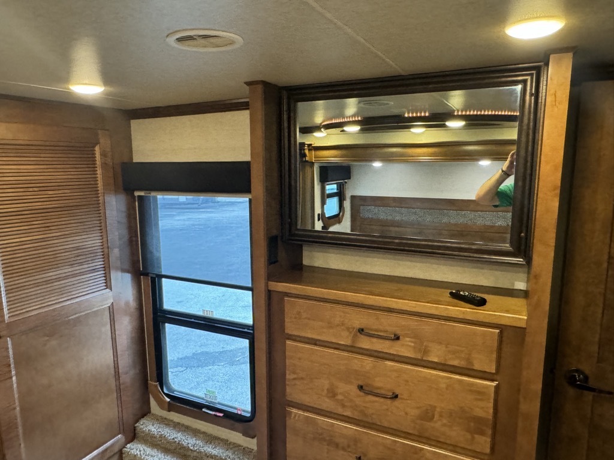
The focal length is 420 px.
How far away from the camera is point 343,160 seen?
5.67ft

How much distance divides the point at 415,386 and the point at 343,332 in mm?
321

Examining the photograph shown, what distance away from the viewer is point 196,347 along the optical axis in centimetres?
243

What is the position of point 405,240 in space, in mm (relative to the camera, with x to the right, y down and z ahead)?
(376, 40, 1624)

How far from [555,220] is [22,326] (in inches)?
84.5

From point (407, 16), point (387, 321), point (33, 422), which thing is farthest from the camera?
point (33, 422)

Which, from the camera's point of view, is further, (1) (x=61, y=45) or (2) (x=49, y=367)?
(2) (x=49, y=367)

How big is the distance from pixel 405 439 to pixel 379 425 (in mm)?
104

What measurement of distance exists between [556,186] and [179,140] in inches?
68.9

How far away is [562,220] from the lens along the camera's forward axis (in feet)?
4.91

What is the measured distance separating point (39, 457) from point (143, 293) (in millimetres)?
884

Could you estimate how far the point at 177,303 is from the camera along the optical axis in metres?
2.40

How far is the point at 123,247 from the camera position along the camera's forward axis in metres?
2.31

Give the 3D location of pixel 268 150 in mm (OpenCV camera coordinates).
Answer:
(-156, -323, 1709)

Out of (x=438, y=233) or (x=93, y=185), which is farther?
(x=93, y=185)

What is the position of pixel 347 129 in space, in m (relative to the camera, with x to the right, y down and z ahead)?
(0.16, -0.41, 1.72)

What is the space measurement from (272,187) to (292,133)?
24 centimetres

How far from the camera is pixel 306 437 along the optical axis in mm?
1778

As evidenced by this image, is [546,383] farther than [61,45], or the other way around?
[546,383]

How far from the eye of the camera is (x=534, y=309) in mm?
1326

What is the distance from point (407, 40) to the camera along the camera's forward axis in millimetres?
1108

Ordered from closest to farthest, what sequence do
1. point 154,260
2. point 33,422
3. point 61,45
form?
point 61,45
point 33,422
point 154,260

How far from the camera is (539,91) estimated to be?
1341 mm
